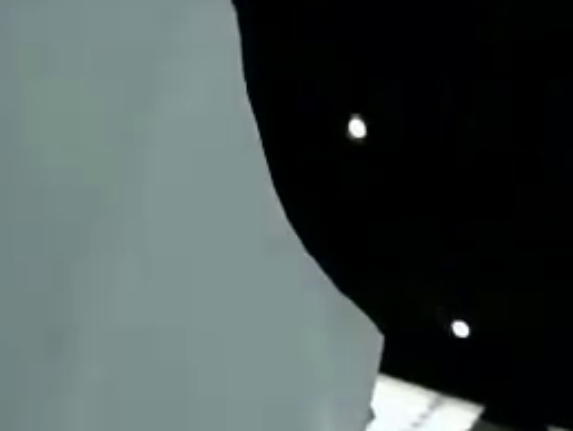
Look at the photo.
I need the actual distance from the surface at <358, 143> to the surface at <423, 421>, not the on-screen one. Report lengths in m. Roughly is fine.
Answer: That's roughly 2.46 m.
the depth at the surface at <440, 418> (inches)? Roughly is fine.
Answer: Approximately 143 in.
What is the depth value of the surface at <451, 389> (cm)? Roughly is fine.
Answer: Maybe 385 cm.
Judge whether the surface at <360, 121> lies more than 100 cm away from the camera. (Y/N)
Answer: Y
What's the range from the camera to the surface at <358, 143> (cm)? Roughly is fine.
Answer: I'd estimate 346 cm.
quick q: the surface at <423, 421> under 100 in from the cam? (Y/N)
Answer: N
